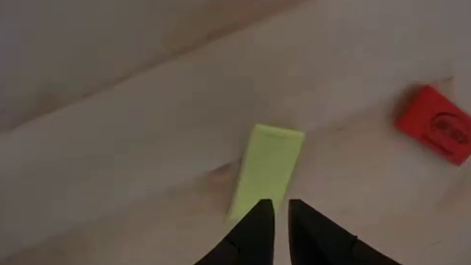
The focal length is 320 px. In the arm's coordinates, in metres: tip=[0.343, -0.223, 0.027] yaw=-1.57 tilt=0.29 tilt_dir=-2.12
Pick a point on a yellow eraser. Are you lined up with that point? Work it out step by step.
Yellow eraser: at (267, 170)
Spot straight below the gripper: (260, 167)
Error right in the picture ≈ 0.003 m
Error up in the picture ≈ -0.001 m
Picture right, in the arm's axes = (cos(yaw), sin(yaw)) = (cos(-1.57), sin(-1.57)) = (0.001, -1.000)
Picture up, in the arm's axes = (-sin(yaw), cos(yaw)) = (1.000, 0.001)
Move = error right * picture right + error up * picture up = 0.003 * (0.001, -1.000) + (-0.001) * (1.000, 0.001) = (-0.001, -0.003) m
Target = tip + move = (0.343, -0.223) + (-0.001, -0.003) = (0.342, -0.226) m
Length of the move = sqrt((-0.001)^2 + (-0.003)^2) = 0.003 m
Lined up (within 0.02 m)? 0.003 < 0.02, so yes
